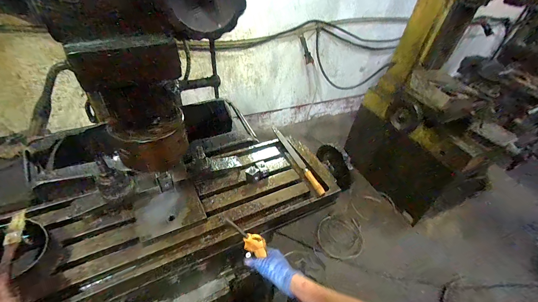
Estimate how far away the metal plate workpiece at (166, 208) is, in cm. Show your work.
Opposite edges: (134, 228), (199, 199)
Real size ≈ 14.9 cm
Size in the image = sqrt((199 - 134)^2 + (228 - 199)^2) = 71 px
Focal length ≈ 250 px
Depth = focal length * real size / size in the image = 250 * 14.9 / 71 = 52.5 cm
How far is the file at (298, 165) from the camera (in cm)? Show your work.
Opposite edges: (272, 127), (322, 195)
Real size ≈ 23.4 cm
Size in the image = sqrt((322 - 272)^2 + (195 - 127)^2) = 84 px
Depth = focal length * real size / size in the image = 250 * 23.4 / 84 = 69.6 cm
